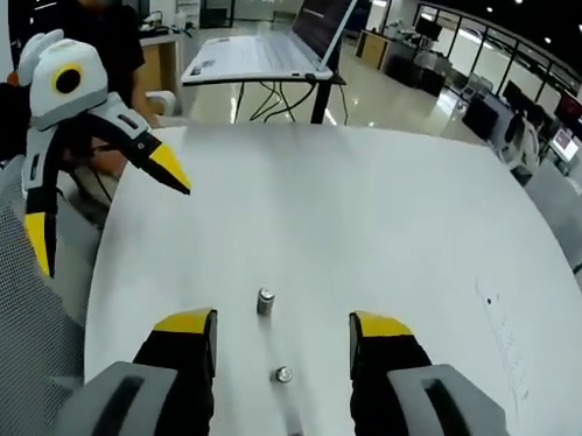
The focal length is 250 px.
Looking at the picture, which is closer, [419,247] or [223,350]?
[223,350]

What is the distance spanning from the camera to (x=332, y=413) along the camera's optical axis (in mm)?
195

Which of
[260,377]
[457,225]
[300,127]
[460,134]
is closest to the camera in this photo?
[260,377]

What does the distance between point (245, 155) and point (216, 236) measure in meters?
0.182

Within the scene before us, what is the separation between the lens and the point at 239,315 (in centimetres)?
25.5

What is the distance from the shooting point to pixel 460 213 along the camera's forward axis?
43.3 centimetres

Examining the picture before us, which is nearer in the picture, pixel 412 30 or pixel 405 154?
pixel 405 154

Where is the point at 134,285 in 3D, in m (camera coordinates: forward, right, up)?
(0.248, -0.187, -0.084)

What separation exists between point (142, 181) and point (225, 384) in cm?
33.2

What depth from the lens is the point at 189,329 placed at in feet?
0.288

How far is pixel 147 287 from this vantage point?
0.251m

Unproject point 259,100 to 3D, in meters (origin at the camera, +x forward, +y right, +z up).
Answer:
(2.330, -0.315, 1.206)

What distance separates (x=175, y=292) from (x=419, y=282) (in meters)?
0.324

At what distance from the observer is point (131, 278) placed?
0.253m

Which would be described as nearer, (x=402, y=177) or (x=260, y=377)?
(x=260, y=377)

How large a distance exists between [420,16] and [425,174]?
185.54 inches

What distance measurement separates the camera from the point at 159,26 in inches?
51.26

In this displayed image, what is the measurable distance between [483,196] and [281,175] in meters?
0.529

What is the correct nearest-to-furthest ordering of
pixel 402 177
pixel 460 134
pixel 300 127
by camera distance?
pixel 402 177
pixel 300 127
pixel 460 134

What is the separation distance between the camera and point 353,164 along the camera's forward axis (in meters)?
0.468

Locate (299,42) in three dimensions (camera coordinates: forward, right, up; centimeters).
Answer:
(47.7, 2.5, 41.2)

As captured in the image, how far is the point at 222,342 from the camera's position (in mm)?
231

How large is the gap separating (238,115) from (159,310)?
6.998 ft
